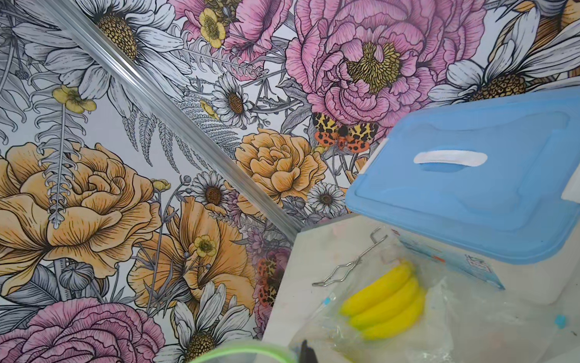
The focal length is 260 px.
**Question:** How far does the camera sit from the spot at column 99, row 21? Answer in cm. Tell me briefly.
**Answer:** That's 64.6 centimeters.

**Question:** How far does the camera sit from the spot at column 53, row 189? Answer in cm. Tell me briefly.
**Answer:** That's 51.6 centimeters.

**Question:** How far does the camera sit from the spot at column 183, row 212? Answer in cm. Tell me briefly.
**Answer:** That's 67.1 centimeters.

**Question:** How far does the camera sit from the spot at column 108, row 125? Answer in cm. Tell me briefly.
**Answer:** That's 62.4 centimeters.

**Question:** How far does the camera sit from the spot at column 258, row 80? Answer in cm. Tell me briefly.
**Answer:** That's 62.5 centimeters.

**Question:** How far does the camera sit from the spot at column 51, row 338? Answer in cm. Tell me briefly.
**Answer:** That's 44.0 centimeters.

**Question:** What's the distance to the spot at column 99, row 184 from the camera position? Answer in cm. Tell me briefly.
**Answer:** Depth: 57.0 centimeters.

